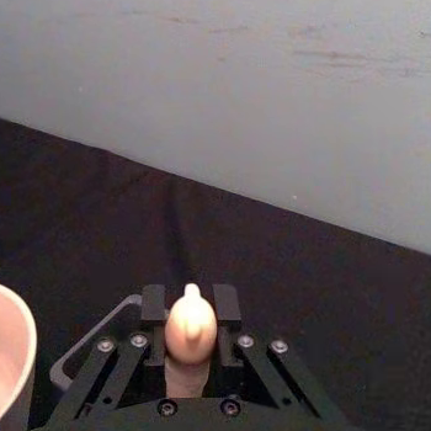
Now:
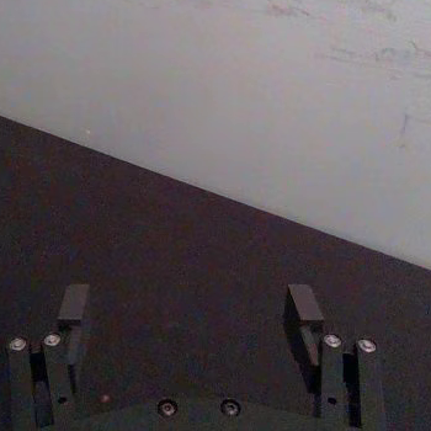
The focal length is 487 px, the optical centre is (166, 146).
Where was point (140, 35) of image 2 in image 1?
[343, 106]
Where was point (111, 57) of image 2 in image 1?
[314, 128]
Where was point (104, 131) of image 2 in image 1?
[311, 195]
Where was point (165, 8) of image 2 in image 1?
[368, 79]
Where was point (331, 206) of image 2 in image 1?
out of view
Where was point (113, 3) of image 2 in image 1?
[314, 79]
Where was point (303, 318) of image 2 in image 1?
on the gripper
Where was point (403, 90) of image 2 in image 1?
out of view
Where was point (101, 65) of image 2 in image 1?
[305, 136]
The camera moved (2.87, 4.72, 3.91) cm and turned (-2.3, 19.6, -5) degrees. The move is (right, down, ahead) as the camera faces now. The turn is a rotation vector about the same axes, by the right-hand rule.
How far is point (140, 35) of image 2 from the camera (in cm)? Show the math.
Match in image 1: (343, 106)
Lens distortion: small
With the camera's turn undone = (343, 106) rotated by (2.3, -19.6, 5) degrees = (173, 97)
Shift in y = 97 - 35 = 62 px
Pixels from centre = 97 - 146 = -49 px
Depth = (focal length * move down - pixels from centre * move ahead) / shift = (487 * 4.72 - (-49) * 3.91) / 62 = (2298.64 - (-191.59)) / 62 = 2490.23 / 62 = 40.2 cm
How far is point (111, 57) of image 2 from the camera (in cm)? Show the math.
Match in image 1: (314, 128)
Lens distortion: small
With the camera's turn undone = (314, 128) rotated by (2.3, -19.6, 5) degrees = (145, 115)
Shift in y = 115 - 57 = 58 px
Pixels from centre = 115 - 146 = -31 px
Depth = (focal length * move down - pixels from centre * move ahead) / shift = (487 * 4.72 - (-31) * 3.91) / 58 = (2298.64 - (-121.21)) / 58 = 2419.85 / 58 = 41.7 cm
